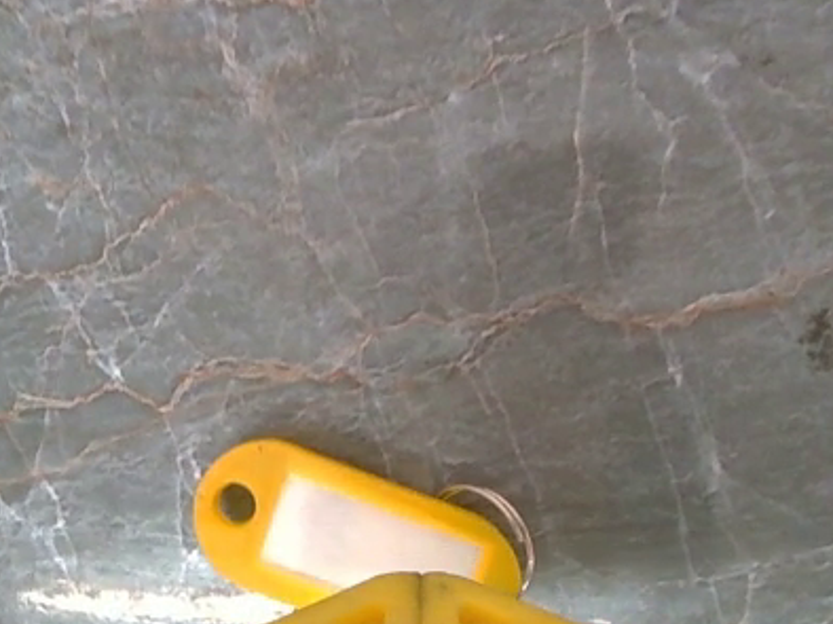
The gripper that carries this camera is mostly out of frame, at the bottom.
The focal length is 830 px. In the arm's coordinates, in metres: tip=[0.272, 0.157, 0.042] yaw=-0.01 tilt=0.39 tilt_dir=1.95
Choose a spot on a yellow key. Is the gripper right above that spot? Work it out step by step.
Yellow key: at (354, 534)
Where the gripper would land: (454, 534)
Offset right in the picture ≈ -0.015 m
Offset up in the picture ≈ 0.000 m
Picture right, in the arm's axes = (cos(yaw), sin(yaw)) = (cos(-0.01), sin(-0.01)) = (1.000, -0.010)
Picture up, in the arm's axes = (-sin(yaw), cos(yaw)) = (0.010, 1.000)
Move = offset right · picture right + offset up · picture up = -0.015 · (1.000, -0.010) + 0.000 · (0.010, 1.000) = (-0.015, 0.000) m
Target = tip + move = (0.272, 0.157) + (-0.015, 0.000) = (0.257, 0.157) m
Distance to move = √((-0.015)² + 0.000²) = 0.015 m
Lined up (within 0.02 m)? 0.015 < 0.02, so yes
